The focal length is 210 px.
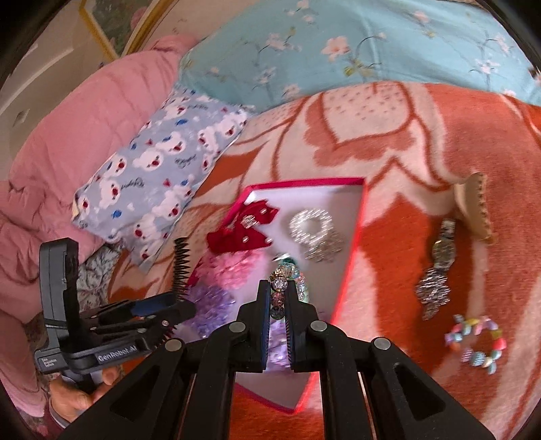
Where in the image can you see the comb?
(181, 264)

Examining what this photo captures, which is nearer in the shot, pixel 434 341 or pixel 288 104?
pixel 434 341

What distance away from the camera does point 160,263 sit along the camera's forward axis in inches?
16.14

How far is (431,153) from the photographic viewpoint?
0.841 ft

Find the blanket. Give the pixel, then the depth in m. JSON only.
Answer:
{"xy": [439, 142], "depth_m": 0.251}

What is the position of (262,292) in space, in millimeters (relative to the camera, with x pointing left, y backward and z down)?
(6, -106, 31)

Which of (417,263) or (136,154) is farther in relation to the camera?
(136,154)

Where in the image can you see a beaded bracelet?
(280,287)

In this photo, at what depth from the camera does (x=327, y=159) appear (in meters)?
0.351

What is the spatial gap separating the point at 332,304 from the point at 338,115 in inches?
15.26

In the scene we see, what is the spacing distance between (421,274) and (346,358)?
190 millimetres

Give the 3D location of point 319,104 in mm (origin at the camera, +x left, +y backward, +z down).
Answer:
(-106, -416, -299)

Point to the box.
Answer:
(351, 237)

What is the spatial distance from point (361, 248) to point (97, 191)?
557 millimetres

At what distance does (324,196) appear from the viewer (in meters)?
0.303

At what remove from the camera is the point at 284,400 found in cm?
15.4

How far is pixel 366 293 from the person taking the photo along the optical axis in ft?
0.649

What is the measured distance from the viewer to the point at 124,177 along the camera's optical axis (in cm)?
38.4

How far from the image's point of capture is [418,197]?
23.7cm

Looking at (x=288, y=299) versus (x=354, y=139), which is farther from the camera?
(x=354, y=139)

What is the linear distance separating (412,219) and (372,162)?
0.411 feet
